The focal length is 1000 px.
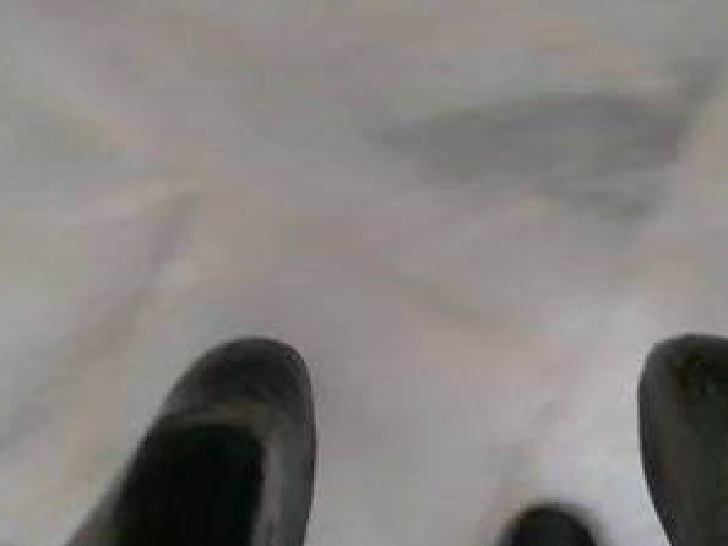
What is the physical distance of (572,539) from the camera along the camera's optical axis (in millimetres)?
561

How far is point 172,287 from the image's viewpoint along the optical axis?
25.79 inches

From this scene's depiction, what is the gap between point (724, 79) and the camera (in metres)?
0.640

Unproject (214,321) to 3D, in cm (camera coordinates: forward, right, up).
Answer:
(64.0, -9.9, -3.2)

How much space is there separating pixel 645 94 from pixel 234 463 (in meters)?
0.621

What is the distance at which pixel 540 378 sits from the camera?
59.0 centimetres

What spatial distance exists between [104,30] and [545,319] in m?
0.402

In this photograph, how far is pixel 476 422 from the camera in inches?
23.28

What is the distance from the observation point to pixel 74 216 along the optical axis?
2.269 feet

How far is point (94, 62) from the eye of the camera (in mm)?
737

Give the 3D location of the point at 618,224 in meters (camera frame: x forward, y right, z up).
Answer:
(0.606, 0.157, 0.031)

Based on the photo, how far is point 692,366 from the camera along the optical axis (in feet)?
0.302

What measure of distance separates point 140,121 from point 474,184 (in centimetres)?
25.4

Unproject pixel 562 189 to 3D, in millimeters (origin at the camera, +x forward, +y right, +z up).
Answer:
(622, 125, 53)

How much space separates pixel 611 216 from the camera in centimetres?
60.9
